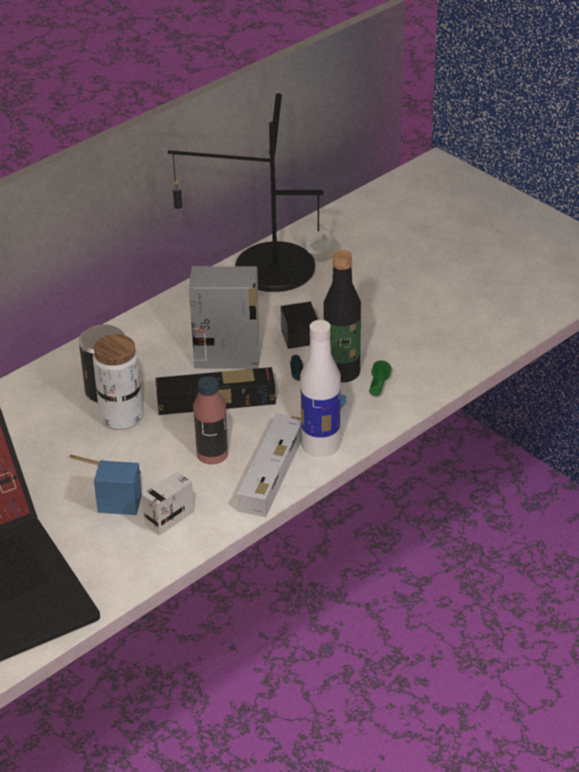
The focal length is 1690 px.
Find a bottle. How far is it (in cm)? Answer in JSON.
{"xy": [210, 423], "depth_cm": 253.4}
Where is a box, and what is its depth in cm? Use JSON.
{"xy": [231, 388], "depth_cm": 266.2}
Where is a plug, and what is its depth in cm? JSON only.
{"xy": [296, 366], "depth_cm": 273.4}
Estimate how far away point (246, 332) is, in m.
2.716
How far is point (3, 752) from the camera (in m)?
2.927
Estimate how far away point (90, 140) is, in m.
2.822
